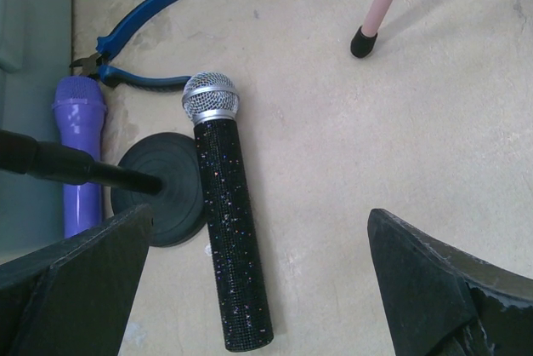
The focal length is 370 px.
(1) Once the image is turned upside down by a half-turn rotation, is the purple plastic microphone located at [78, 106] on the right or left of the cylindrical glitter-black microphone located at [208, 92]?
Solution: Right.
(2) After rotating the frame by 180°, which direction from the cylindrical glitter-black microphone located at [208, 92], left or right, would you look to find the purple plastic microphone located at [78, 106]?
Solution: Right.
